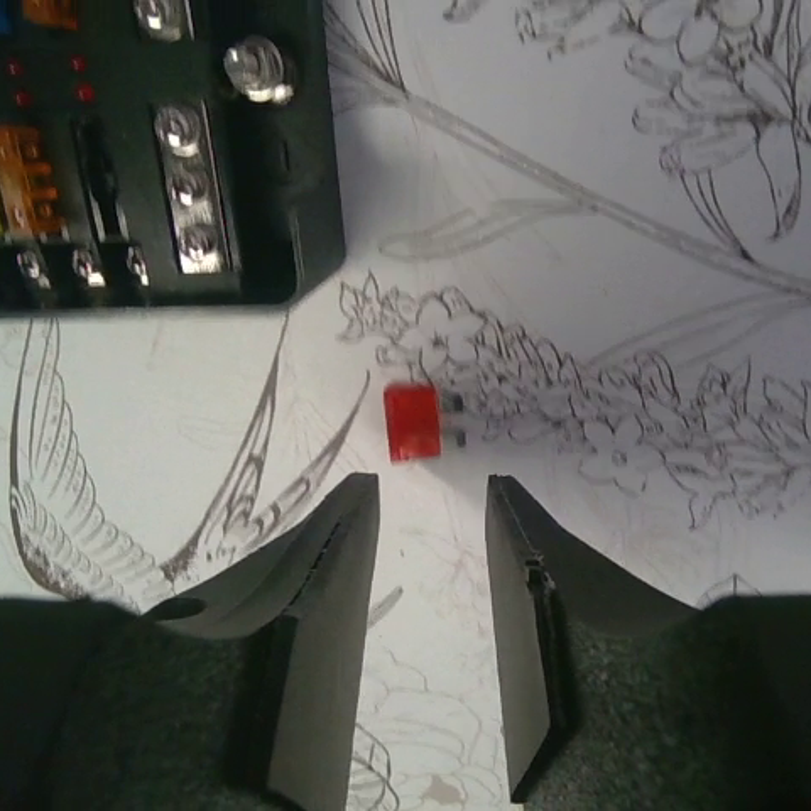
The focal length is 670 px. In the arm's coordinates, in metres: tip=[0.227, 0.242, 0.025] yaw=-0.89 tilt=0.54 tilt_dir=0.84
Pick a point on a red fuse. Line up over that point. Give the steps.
Red fuse: pixel (414, 409)
Spot straight below the gripper: (424, 461)
Error right in the picture ≈ -0.002 m
Error up in the picture ≈ 0.013 m
Picture right, in the arm's axes = (cos(yaw), sin(yaw)) = (cos(-0.89), sin(-0.89)) = (0.629, -0.777)
Picture up, in the arm's axes = (-sin(yaw), cos(yaw)) = (0.777, 0.629)
Move = error right × picture right + error up × picture up = -0.002 × (0.629, -0.777) + 0.013 × (0.777, 0.629) = (0.009, 0.010) m
Goal = tip + move = (0.227, 0.242) + (0.009, 0.010) = (0.236, 0.252) m
Distance to move = √(0.009² + 0.010²) = 0.013 m
Lined up to begin with (within 0.02 m)? 0.013 < 0.02, so yes
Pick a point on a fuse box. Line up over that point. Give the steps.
Fuse box: pixel (125, 152)
Spot straight below the gripper: (424, 461)
Error right in the picture ≈ -0.052 m
Error up in the picture ≈ 0.071 m
Picture right, in the arm's axes = (cos(yaw), sin(yaw)) = (cos(-0.89), sin(-0.89)) = (0.629, -0.777)
Picture up, in the arm's axes = (-sin(yaw), cos(yaw)) = (0.777, 0.629)
Move = error right × picture right + error up × picture up = -0.052 × (0.629, -0.777) + 0.071 × (0.777, 0.629) = (0.022, 0.085) m
Goal = tip + move = (0.227, 0.242) + (0.022, 0.085) = (0.249, 0.327) m
Distance to move = √(0.022² + 0.085²) = 0.088 m
Lined up to begin with (within 0.02 m)? 0.088 ≥ 0.02, so no
